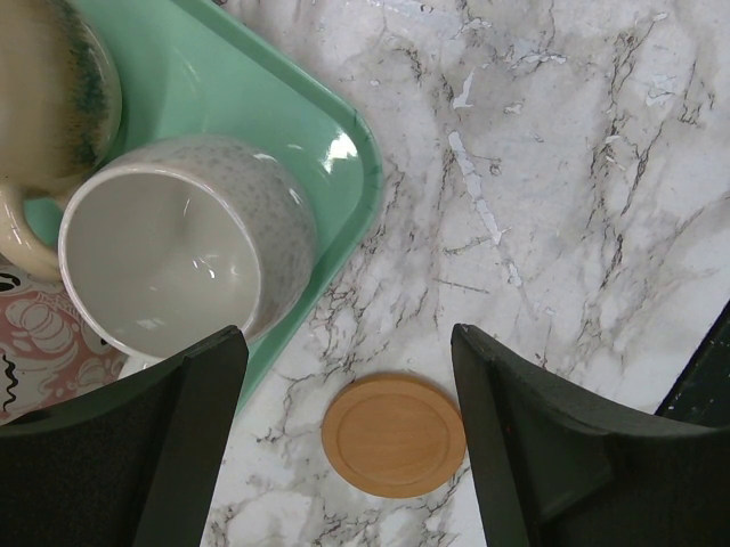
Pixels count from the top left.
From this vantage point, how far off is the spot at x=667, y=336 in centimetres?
The spot at x=667, y=336 sits 24.9 centimeters from the camera.

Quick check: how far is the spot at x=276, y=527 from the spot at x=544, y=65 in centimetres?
The distance from the spot at x=276, y=527 to the spot at x=544, y=65 is 33.3 centimeters.

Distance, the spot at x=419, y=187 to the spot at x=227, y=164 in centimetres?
The vector from the spot at x=419, y=187 to the spot at x=227, y=164 has a length of 10.5 centimeters.

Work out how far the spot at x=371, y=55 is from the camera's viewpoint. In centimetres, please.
The distance between the lens and the spot at x=371, y=55 is 21.7 centimeters.

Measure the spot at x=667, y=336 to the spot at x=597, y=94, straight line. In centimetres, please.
distance from the spot at x=667, y=336 to the spot at x=597, y=94 is roughly 13.9 centimeters

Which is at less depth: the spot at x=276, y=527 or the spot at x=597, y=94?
Of the spot at x=276, y=527 and the spot at x=597, y=94, the camera is closer to the spot at x=597, y=94.

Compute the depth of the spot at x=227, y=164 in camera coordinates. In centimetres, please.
The range from the camera to the spot at x=227, y=164 is 16.5 centimeters.

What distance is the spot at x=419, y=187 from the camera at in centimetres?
The z-distance from the camera to the spot at x=419, y=187 is 23.5 centimeters.

